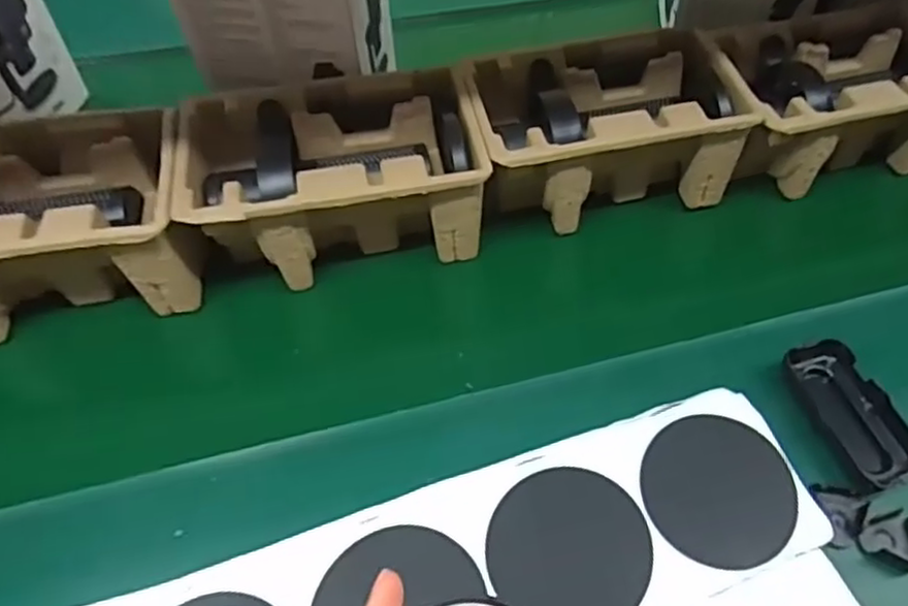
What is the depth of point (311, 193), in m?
0.532
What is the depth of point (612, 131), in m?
0.577
